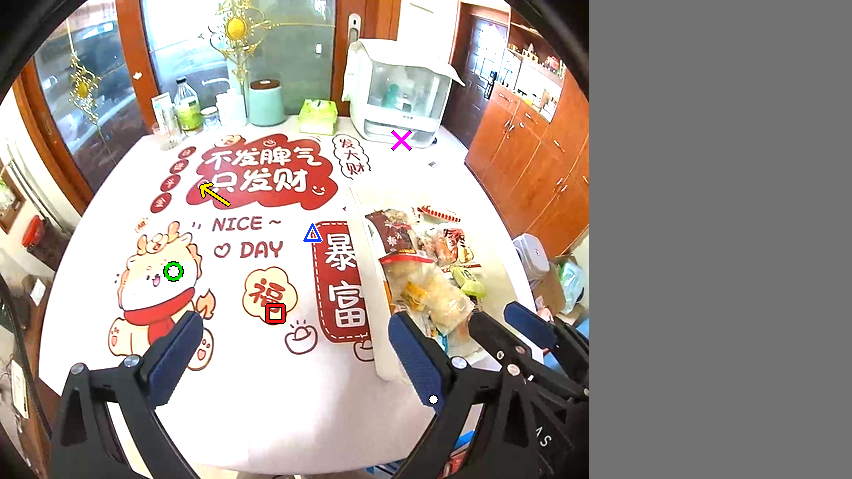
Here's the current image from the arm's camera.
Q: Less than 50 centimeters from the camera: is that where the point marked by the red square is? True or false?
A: true
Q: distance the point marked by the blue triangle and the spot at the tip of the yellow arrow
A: Approximately 26.4 centimeters.
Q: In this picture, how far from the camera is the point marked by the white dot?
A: I'd say 5.6 centimeters.
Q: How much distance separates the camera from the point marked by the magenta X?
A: Around 54.0 centimeters.
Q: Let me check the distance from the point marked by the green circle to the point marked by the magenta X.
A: Roughly 64.8 centimeters in a straight line.
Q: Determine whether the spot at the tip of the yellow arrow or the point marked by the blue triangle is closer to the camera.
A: It looks like the point marked by the blue triangle is nearer.
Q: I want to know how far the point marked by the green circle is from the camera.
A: 33.5 centimeters or so.
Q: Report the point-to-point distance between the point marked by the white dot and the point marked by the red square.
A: Best guess: 25.8 centimeters.
